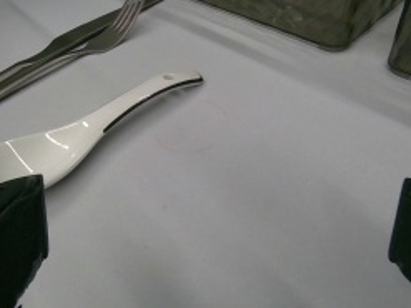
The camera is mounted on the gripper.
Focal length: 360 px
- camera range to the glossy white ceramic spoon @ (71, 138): 185 mm
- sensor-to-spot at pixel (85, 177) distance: 179 mm
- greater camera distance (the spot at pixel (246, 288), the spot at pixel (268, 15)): the spot at pixel (268, 15)
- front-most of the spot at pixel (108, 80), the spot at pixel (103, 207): the spot at pixel (103, 207)
